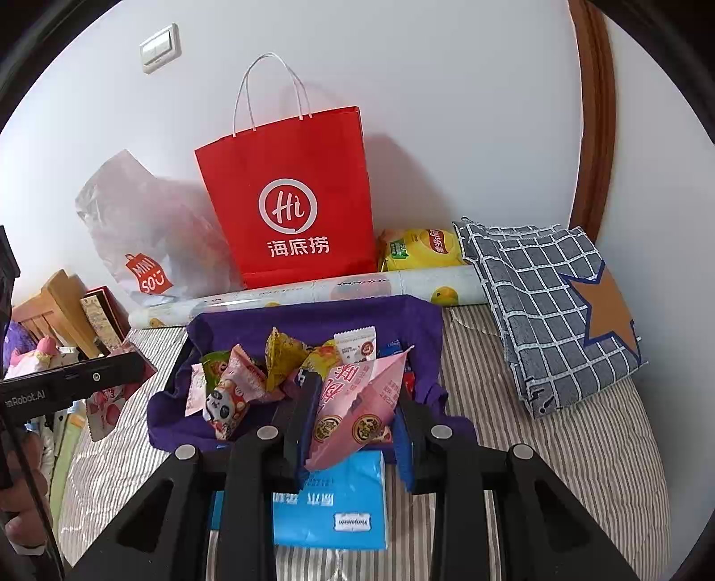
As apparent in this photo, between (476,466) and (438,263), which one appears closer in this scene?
(476,466)

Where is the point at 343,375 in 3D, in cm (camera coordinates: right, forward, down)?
(-0.3, 10.7, 2.5)

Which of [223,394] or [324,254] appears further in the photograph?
[324,254]

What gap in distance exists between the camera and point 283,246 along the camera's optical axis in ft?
1.303

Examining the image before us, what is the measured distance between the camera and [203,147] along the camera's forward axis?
283 millimetres

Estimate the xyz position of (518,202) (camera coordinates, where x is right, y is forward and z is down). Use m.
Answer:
(0.330, 0.445, -0.215)

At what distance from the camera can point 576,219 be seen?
42.8 cm

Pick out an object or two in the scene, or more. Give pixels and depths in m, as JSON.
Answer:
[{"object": "blue tissue pack", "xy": [331, 505], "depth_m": 0.172}, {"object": "yellow chip bag", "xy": [420, 250], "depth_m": 0.431}, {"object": "pink snack packet", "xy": [358, 402], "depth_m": 0.092}]

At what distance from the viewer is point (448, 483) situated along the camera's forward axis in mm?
56

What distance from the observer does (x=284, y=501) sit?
17.6 centimetres

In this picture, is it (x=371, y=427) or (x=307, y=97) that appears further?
(x=307, y=97)

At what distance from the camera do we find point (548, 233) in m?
0.387

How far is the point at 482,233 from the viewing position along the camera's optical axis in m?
0.362

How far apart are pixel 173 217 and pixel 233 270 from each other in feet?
0.492

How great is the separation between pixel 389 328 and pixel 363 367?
26.4cm

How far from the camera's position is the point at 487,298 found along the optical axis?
34.9cm

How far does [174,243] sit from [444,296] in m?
0.419

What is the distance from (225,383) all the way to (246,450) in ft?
0.733
